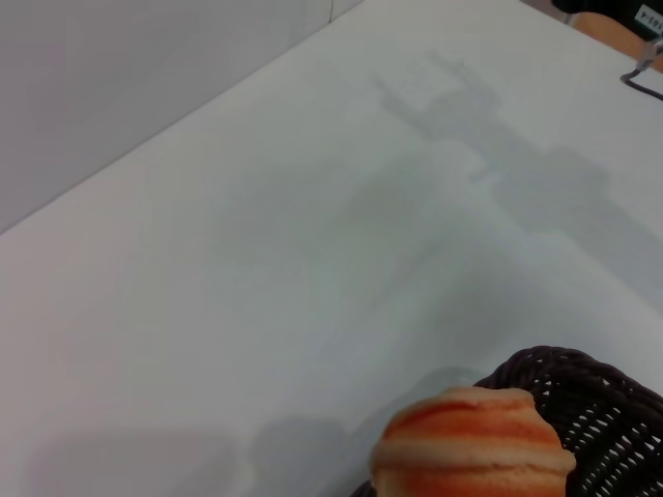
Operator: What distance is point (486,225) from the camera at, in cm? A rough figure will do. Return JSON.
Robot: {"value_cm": 52}
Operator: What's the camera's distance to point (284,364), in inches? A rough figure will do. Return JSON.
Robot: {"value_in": 17}
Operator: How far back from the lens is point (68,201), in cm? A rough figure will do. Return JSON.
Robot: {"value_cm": 49}
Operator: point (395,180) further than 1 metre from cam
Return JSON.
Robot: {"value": false}
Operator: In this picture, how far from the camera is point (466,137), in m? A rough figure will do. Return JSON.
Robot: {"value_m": 0.58}
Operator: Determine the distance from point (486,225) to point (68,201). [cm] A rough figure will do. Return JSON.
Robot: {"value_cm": 33}
